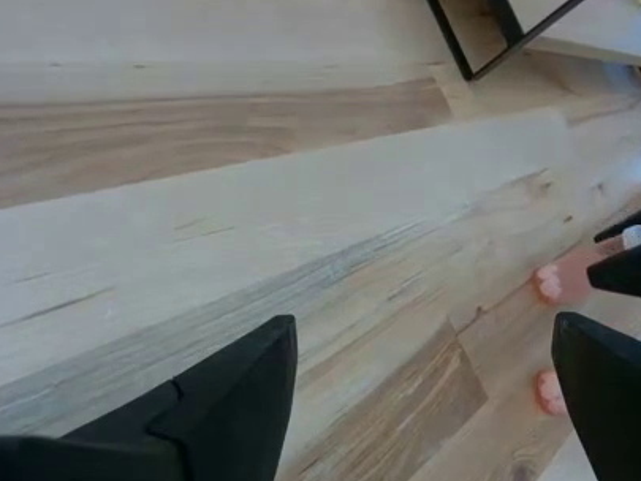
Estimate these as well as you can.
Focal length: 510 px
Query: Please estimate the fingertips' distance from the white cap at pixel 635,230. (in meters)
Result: 0.203 meters.
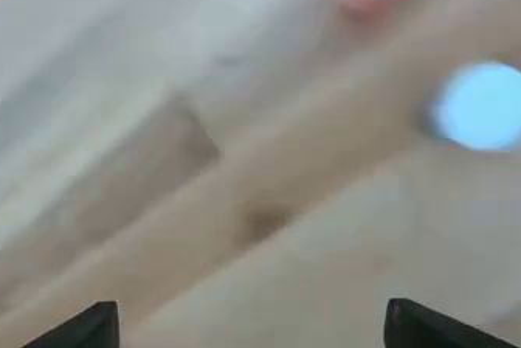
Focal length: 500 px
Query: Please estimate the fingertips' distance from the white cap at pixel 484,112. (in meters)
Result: 0.112 meters.
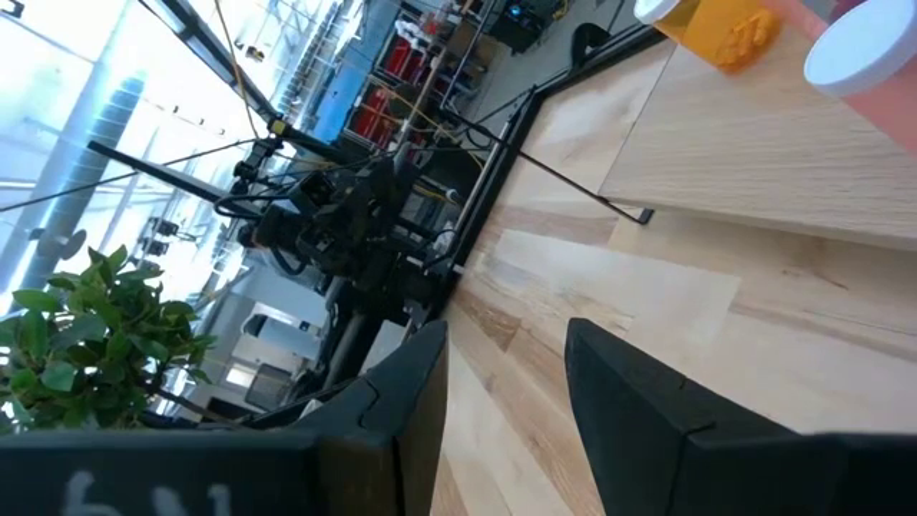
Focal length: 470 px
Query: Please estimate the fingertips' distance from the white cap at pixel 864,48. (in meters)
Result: 0.120 meters.
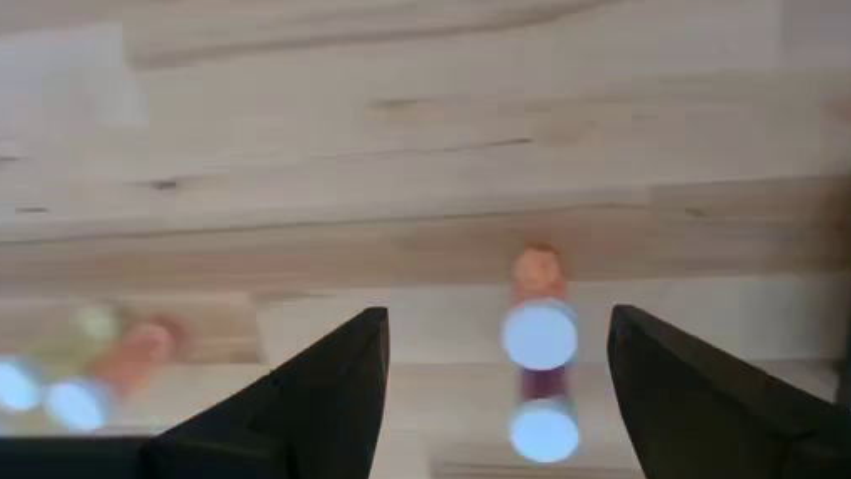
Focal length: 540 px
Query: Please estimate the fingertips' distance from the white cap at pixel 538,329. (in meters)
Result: 0.089 meters.
